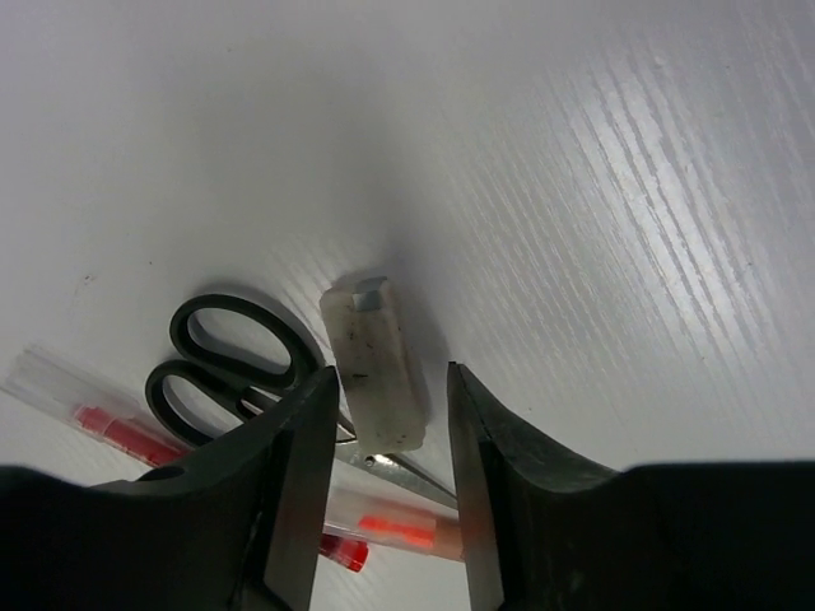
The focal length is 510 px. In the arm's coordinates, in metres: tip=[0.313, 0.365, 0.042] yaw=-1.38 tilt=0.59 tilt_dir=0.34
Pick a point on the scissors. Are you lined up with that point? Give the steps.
Scissors: pixel (231, 381)
Spot straight below the gripper: (392, 374)
Error right in the picture ≈ -0.053 m
Error up in the picture ≈ -0.007 m
Picture right, in the arm's axes = (cos(yaw), sin(yaw)) = (cos(-1.38), sin(-1.38)) = (0.190, -0.982)
Picture up, in the arm's axes = (-sin(yaw), cos(yaw)) = (0.982, 0.190)
Move = error right × picture right + error up × picture up = -0.053 × (0.190, -0.982) + (-0.007) × (0.982, 0.190) = (-0.017, 0.051) m
New position = tip + move = (0.313, 0.365) + (-0.017, 0.051) = (0.296, 0.416) m
Length of the move = √((-0.017)² + 0.051²) = 0.054 m
Lined up (within 0.02 m)? 0.054 ≥ 0.02, so no
